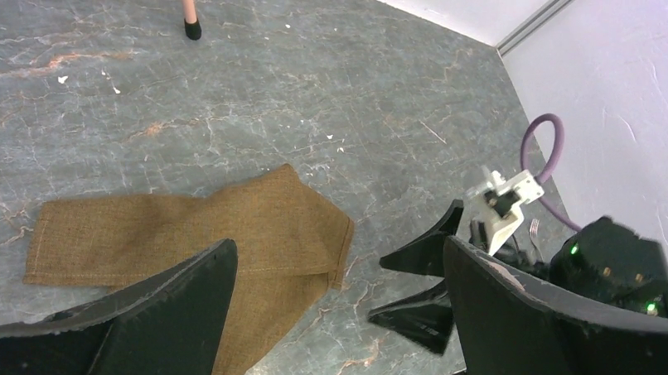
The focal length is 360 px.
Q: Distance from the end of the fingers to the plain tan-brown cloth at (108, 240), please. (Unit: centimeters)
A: 25.9 centimetres.
